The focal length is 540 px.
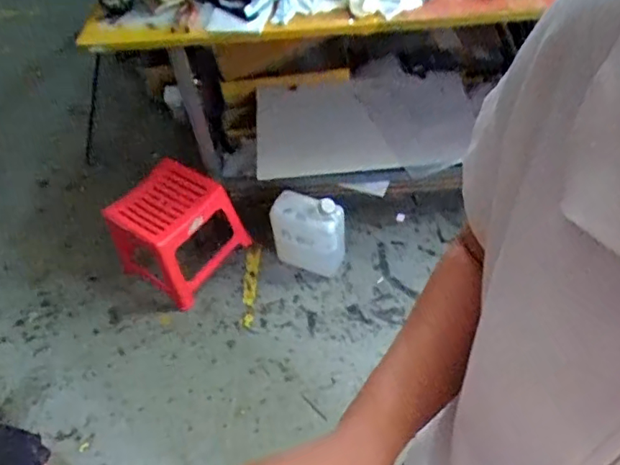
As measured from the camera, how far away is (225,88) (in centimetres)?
143.4

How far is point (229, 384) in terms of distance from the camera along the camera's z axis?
4.498 ft

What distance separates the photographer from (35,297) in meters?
1.544

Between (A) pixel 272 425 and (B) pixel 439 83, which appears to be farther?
(B) pixel 439 83

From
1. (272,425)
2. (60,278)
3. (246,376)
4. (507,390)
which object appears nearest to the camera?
(507,390)

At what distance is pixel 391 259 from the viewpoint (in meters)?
1.548

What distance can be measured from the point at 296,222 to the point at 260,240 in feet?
0.667

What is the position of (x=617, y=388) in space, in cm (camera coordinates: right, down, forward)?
(13.2, 6.7, 23.0)

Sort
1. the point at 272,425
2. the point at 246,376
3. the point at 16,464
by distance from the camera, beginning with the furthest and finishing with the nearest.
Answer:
the point at 246,376, the point at 272,425, the point at 16,464

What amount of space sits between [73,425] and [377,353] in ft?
2.535

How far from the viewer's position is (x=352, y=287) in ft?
4.915

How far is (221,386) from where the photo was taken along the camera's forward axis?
137.4 centimetres

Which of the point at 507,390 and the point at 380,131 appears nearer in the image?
the point at 507,390

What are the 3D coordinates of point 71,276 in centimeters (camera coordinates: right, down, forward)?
(-68.1, 12.6, 153.4)

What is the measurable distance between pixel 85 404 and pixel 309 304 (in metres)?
0.627

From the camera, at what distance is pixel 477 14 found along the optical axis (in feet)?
3.809

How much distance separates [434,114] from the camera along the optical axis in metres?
1.713

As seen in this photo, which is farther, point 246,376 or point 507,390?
point 246,376

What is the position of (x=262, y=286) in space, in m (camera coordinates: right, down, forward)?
(-0.134, 0.153, 1.508)

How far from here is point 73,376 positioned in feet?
4.581

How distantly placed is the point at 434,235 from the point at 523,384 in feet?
4.293

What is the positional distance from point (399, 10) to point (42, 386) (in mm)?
1258

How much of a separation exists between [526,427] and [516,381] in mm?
23
